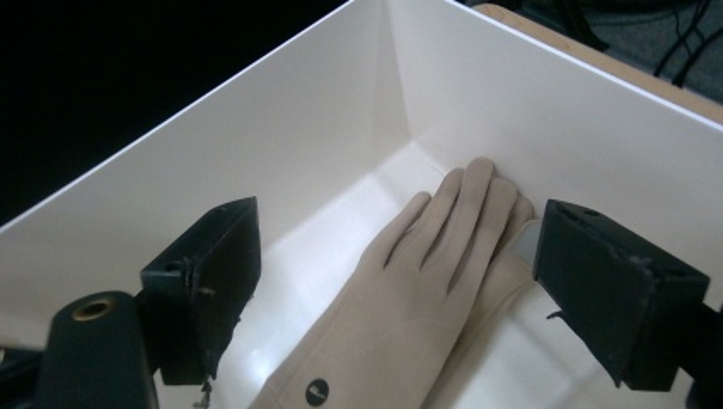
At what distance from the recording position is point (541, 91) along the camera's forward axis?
0.161 meters

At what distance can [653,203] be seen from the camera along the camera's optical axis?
0.480 feet

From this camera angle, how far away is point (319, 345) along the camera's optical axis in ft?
0.729

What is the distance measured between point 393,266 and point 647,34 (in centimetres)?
135.2

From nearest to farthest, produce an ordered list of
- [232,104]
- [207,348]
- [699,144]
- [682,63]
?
[207,348] < [699,144] < [232,104] < [682,63]

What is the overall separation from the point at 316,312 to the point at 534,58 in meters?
0.202

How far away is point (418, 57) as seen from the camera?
0.228 meters

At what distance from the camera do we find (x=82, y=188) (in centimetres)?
18.1

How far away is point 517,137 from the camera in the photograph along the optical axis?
7.69 inches

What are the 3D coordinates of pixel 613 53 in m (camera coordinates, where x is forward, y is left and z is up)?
(1.108, -0.764, 0.459)

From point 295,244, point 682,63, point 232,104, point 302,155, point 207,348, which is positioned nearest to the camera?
point 207,348

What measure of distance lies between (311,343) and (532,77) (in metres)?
0.186

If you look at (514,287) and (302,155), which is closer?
(514,287)

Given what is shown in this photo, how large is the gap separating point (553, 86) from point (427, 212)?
10.6 centimetres

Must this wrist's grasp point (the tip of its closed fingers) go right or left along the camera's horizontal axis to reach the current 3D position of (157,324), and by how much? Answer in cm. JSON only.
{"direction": "left", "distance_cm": 4.6}

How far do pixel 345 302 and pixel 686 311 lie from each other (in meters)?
0.181

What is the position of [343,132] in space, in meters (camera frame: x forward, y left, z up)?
(0.264, 0.012, 0.052)

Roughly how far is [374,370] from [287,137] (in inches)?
5.88

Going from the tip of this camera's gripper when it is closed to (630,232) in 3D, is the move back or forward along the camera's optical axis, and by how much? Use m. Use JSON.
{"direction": "back", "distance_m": 0.035}

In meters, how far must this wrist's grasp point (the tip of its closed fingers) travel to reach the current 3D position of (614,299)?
0.058

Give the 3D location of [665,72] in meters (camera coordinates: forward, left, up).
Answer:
(1.033, -0.861, 0.375)

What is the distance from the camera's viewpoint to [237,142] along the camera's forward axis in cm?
21.7

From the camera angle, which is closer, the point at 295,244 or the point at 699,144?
the point at 699,144

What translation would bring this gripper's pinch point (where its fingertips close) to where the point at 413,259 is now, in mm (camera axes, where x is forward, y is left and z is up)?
(108, -23, -24)

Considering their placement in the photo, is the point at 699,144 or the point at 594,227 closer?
the point at 594,227

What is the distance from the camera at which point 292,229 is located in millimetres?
295

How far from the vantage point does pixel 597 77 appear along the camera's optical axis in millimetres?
134
